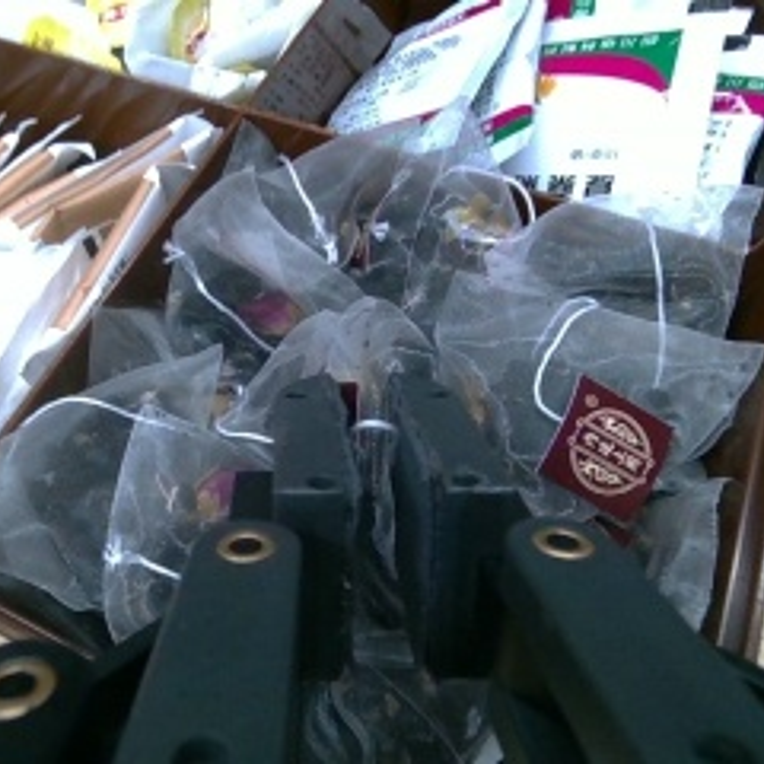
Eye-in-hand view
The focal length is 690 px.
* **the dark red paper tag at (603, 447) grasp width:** 1.9 cm
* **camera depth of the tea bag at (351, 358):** 11.3 cm
